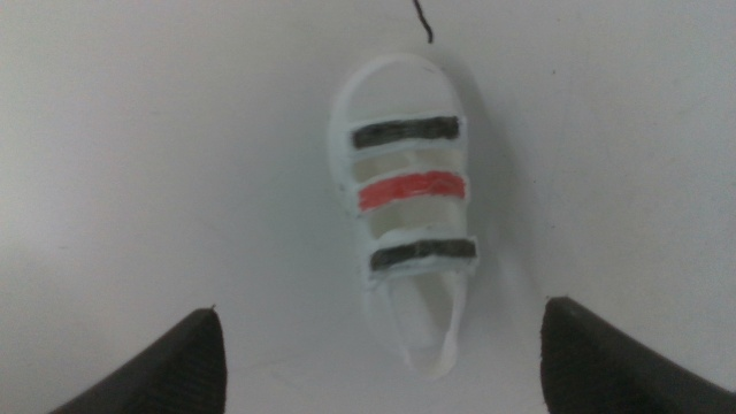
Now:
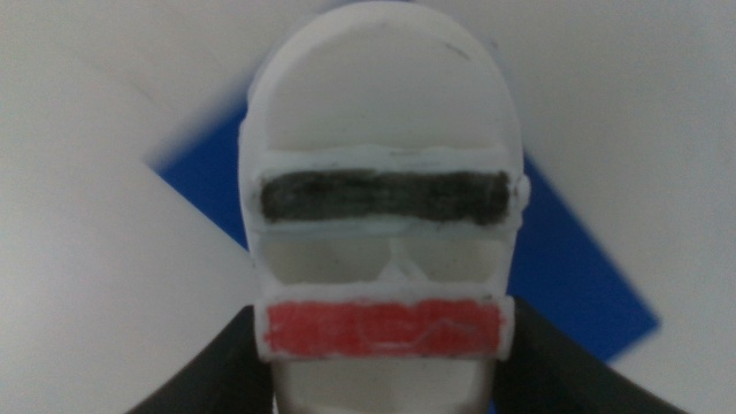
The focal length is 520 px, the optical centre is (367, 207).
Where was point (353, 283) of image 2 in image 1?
moved
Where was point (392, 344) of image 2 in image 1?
moved
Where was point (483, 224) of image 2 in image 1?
moved
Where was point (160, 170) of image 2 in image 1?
out of view
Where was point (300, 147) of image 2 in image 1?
moved
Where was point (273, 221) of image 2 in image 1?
moved
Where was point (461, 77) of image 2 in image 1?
moved
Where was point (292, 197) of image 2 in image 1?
moved
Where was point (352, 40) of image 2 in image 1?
moved
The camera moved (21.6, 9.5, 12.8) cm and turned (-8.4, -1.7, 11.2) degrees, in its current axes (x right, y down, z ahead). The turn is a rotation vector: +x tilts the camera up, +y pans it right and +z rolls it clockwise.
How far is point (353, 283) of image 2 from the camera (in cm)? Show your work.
In image 1: it moved, so can't triangulate
Estimated depth ≈ 9.1 cm
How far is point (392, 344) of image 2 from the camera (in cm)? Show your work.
In image 1: it moved, so can't triangulate
Estimated depth ≈ 8.9 cm
